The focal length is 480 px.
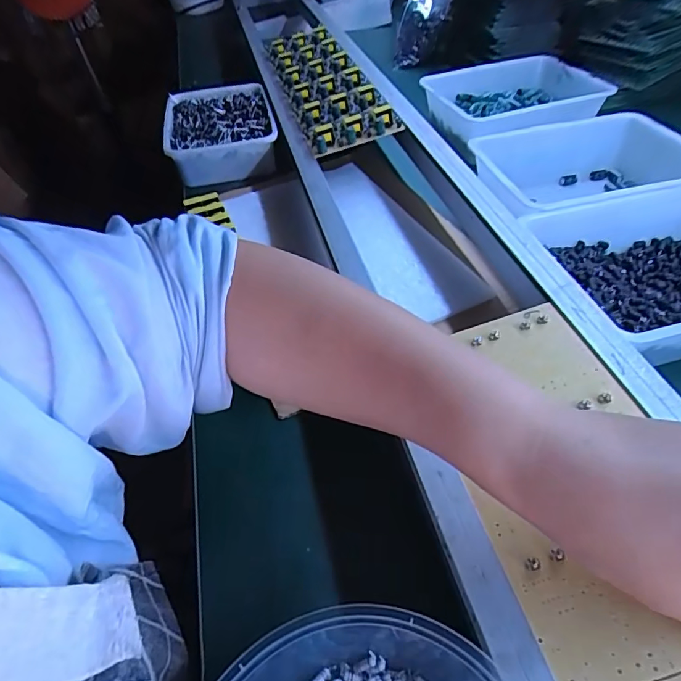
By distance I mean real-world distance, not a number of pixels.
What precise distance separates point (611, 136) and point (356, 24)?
0.810 meters

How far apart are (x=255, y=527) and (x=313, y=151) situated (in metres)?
0.407

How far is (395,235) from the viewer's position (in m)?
0.505

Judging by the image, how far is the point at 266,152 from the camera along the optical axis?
619mm

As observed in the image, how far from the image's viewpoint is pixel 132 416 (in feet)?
0.740

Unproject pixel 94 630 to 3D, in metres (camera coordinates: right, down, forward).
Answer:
(-0.093, 0.110, 0.180)

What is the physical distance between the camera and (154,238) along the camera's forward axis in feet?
0.782

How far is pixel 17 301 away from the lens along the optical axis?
0.179m

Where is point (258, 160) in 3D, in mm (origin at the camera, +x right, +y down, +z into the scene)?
(-106, -231, 613)

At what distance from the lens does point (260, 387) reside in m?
0.257

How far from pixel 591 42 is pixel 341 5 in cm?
62.3

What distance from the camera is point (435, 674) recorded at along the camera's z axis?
21.2 cm

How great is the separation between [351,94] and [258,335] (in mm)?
498

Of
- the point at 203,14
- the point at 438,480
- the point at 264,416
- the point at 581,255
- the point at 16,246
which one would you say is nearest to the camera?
the point at 16,246

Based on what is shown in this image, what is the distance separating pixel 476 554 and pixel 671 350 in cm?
24.1

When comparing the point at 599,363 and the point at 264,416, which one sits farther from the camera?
the point at 264,416

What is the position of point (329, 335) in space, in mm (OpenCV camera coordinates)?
(-5, -2, 219)

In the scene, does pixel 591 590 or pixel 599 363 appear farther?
pixel 599 363

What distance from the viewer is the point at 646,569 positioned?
0.162 metres

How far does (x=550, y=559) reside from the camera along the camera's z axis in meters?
0.230

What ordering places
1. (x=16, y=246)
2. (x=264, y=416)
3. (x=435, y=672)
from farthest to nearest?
(x=264, y=416) > (x=435, y=672) > (x=16, y=246)

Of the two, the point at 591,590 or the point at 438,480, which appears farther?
the point at 438,480

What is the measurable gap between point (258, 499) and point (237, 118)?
54.3 centimetres
